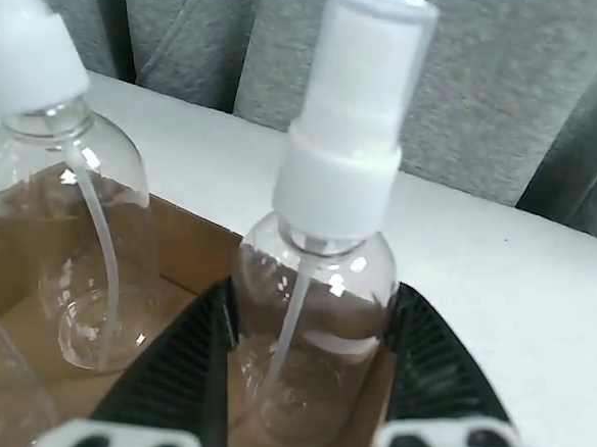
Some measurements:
**Question:** Depth reading at pixel x=466, y=234?
**Answer:** around 0.265 metres

**Question:** From where this photo was taken, how far away is pixel x=251, y=64?
**Answer:** around 0.292 metres

**Question:** Which one's further back, pixel x=420, y=80 or pixel x=176, y=301?
**Answer:** pixel x=420, y=80

**Question:** How far does pixel x=293, y=70 lie from the point of view of this shot?
**Answer:** around 0.277 metres

